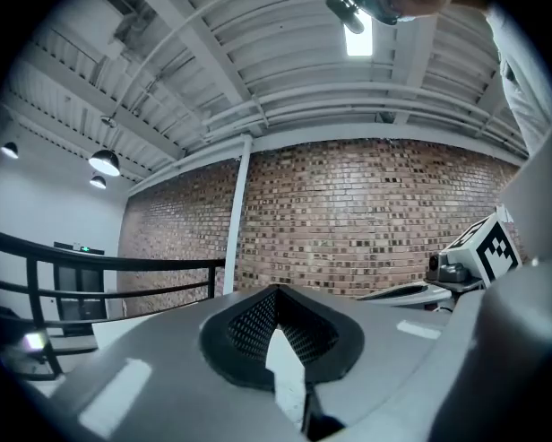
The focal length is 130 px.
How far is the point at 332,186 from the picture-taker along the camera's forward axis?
1.271 m

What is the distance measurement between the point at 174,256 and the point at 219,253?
0.995 m

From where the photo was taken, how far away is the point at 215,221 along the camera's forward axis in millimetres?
1669

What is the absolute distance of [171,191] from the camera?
2.276 meters

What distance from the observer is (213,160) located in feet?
6.429

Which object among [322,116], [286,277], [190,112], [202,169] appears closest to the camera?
[286,277]

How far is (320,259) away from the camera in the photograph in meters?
1.161

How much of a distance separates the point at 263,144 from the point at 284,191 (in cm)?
80.5

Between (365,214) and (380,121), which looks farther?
(380,121)

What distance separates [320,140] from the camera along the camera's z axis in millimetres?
1427

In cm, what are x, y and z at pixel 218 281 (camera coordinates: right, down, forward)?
(-68.4, 71.1, 146.3)

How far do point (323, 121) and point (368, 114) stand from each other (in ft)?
2.444

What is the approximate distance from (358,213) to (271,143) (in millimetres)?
1358

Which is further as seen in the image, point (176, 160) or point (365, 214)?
point (176, 160)

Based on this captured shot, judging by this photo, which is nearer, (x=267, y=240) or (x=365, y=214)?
(x=365, y=214)

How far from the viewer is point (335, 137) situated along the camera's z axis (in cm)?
137.2

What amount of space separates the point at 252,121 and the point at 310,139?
747 millimetres

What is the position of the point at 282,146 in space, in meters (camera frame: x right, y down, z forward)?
(0.082, -0.938, 1.577)

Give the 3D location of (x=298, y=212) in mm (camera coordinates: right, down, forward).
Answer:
(227, -90, 1330)

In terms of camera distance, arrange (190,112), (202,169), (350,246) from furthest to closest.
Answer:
(202,169), (190,112), (350,246)

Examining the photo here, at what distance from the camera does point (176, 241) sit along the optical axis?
1.891m

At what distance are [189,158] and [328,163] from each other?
2242 mm

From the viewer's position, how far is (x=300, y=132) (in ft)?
5.063
